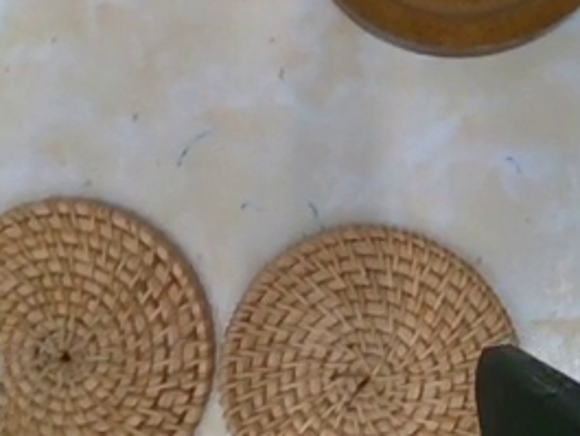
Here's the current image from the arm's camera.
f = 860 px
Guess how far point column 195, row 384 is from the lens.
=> Estimated at 291 mm.
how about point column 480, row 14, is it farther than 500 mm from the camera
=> No.
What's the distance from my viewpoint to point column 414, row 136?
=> 290 mm, roughly.
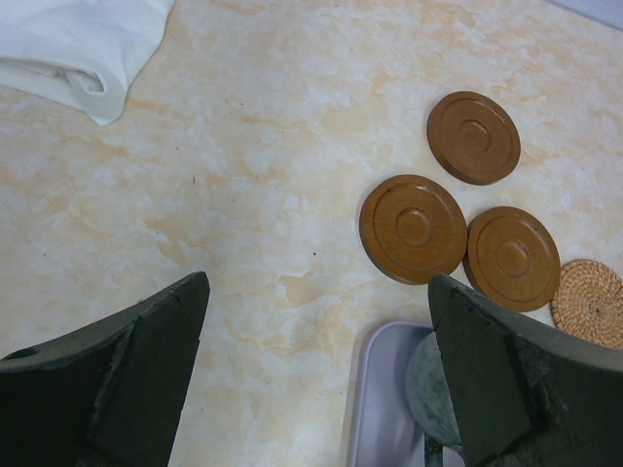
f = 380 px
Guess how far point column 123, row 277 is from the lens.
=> Estimated at 303 mm.
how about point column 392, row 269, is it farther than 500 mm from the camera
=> No.
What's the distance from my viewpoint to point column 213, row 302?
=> 314 mm, roughly.
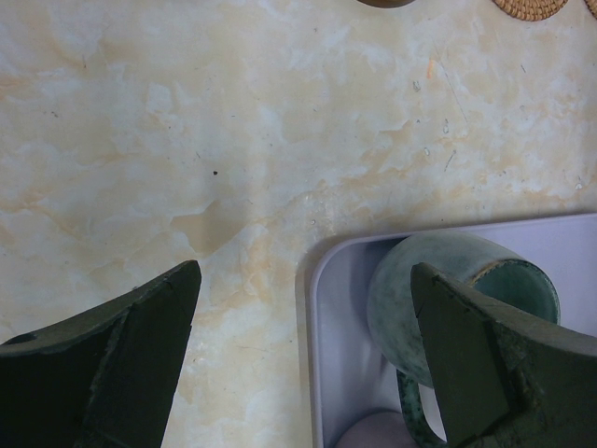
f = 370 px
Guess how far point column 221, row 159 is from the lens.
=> Estimated at 221 mm.
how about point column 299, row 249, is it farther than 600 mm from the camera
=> No.
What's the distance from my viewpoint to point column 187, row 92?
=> 211 mm, roughly.
